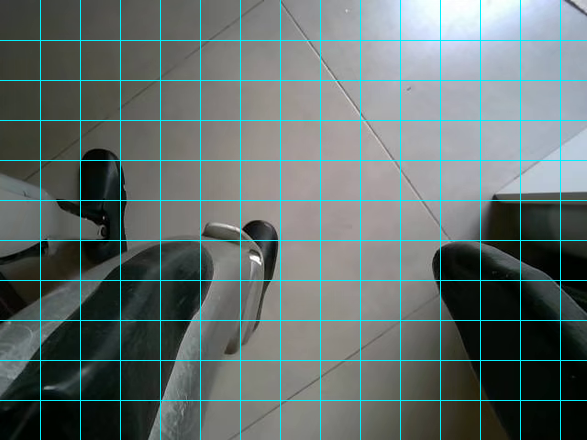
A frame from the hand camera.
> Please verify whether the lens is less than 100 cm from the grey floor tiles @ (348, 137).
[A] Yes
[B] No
[A] Yes
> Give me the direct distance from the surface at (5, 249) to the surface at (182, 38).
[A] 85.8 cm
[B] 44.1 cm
[B] 44.1 cm
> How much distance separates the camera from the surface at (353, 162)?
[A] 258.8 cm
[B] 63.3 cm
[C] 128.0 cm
[B] 63.3 cm
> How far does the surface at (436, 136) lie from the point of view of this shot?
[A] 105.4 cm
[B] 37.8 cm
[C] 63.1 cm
[C] 63.1 cm
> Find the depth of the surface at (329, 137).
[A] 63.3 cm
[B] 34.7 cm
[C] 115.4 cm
[A] 63.3 cm
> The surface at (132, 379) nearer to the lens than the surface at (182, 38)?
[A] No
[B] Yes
[B] Yes
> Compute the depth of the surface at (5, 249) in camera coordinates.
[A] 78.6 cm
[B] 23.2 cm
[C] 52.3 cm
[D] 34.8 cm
[D] 34.8 cm
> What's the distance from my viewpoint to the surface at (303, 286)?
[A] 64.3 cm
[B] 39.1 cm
[A] 64.3 cm
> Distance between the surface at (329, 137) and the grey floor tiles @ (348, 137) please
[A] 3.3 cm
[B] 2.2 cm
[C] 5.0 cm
[A] 3.3 cm
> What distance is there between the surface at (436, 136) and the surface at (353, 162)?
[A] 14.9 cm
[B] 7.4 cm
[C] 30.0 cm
[A] 14.9 cm
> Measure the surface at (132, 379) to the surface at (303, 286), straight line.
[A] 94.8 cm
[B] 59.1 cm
[B] 59.1 cm
